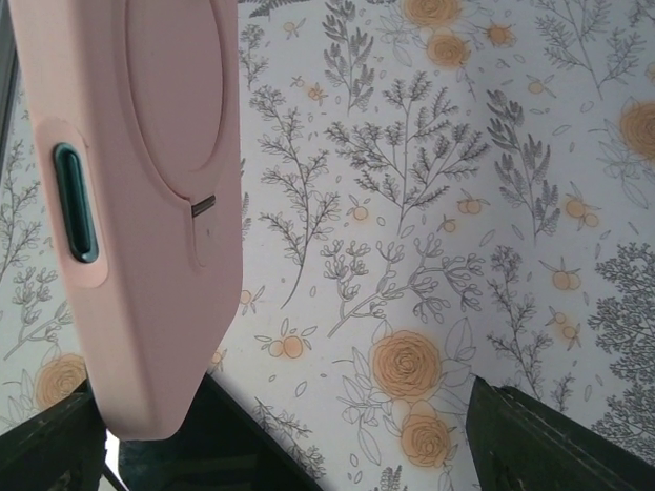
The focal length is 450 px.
- Judging by depth from the camera, is the black phone at [221, 463] closer or farther than the pink case at [128, 62]?
- Farther
- Which way along the left-right axis of the frame is the black phone at [221, 463] from the hand?
- Left
- From the pink case at [128, 62], is the gripper toward the left or right edge of the image?
- Right
- The pink case at [128, 62] doesn't move. Which direction in the frame, up or down, does the black phone at [221, 463] have to travel to reach it?
- Up
